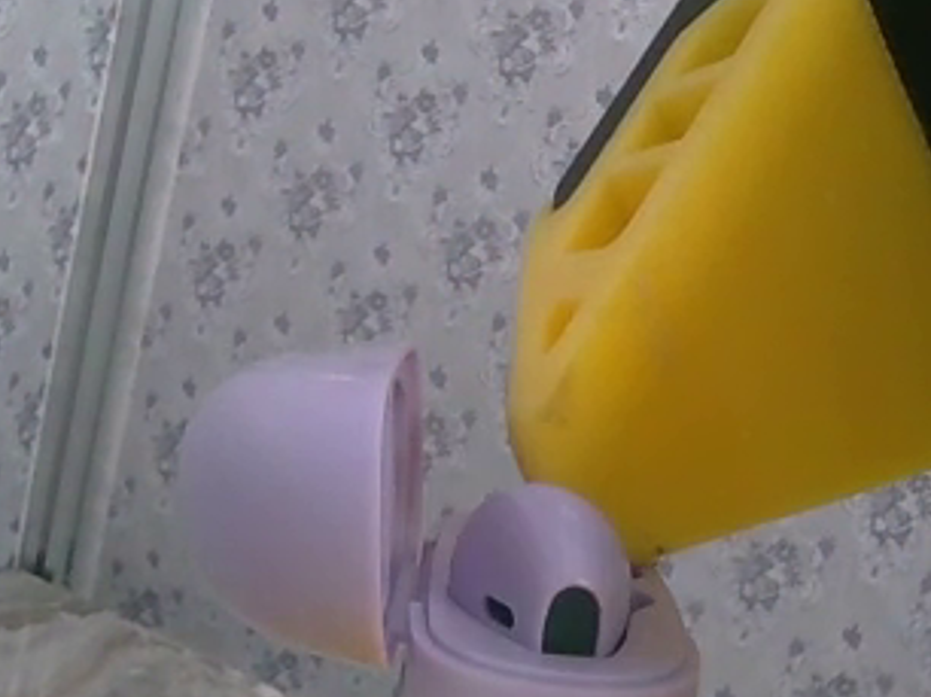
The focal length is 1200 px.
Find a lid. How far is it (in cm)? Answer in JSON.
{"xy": [299, 476], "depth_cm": 7.6}
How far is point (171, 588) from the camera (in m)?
0.856
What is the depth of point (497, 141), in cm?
73.6
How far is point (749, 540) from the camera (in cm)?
70.8
